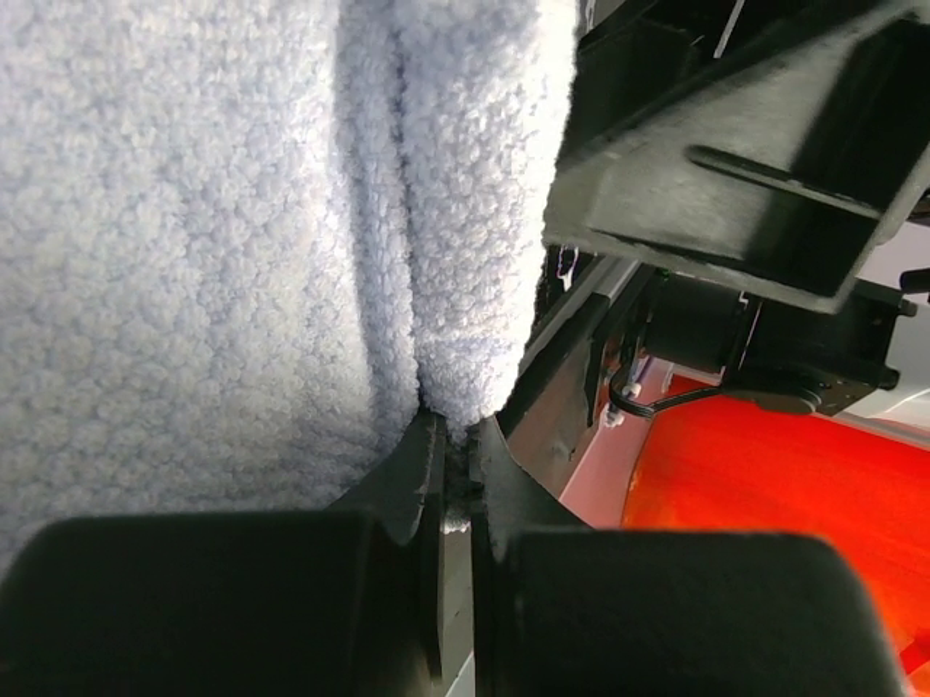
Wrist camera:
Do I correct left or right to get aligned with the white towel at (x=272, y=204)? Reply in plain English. Easy: left.
